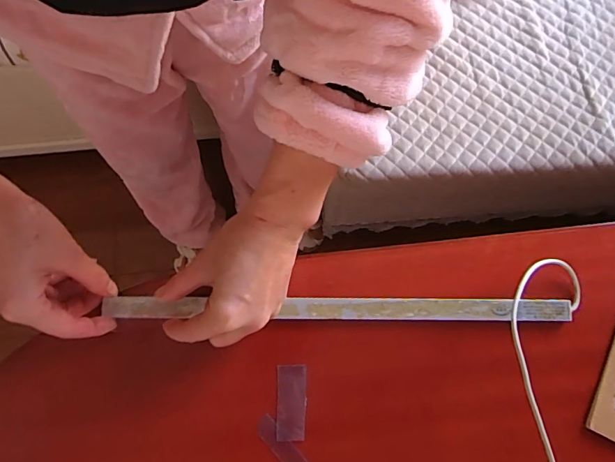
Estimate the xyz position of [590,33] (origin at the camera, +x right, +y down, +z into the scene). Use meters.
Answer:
(0.498, -0.346, 0.758)

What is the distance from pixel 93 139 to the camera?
61.6cm

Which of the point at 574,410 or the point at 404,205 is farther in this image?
the point at 404,205

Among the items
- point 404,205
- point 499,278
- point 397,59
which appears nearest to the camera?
point 397,59

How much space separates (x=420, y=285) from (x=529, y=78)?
0.554 m

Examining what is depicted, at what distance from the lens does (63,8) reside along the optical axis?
1.092 ft

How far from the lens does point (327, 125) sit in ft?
0.813

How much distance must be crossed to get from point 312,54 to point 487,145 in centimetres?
55.5

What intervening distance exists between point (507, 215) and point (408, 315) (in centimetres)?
78.4

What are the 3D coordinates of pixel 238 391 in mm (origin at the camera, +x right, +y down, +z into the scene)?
(-56, 130, 351)

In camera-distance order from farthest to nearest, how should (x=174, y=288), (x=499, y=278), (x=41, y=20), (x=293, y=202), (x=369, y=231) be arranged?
(x=369, y=231) > (x=41, y=20) > (x=499, y=278) > (x=174, y=288) > (x=293, y=202)

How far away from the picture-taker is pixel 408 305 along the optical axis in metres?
0.362

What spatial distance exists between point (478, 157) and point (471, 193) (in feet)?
0.421

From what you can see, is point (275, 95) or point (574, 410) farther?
point (574, 410)

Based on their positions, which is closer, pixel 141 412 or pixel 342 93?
pixel 342 93

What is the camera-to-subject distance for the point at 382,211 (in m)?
0.884

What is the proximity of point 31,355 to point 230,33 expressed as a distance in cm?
36.2

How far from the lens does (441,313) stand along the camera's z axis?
36.1cm

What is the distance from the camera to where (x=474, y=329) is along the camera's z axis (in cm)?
34.5

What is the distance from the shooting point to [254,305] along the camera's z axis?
303 mm

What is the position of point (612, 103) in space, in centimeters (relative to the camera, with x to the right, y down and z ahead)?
(51.1, -21.3, 72.3)

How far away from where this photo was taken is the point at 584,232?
38.1 centimetres

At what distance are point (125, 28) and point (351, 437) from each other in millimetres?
427
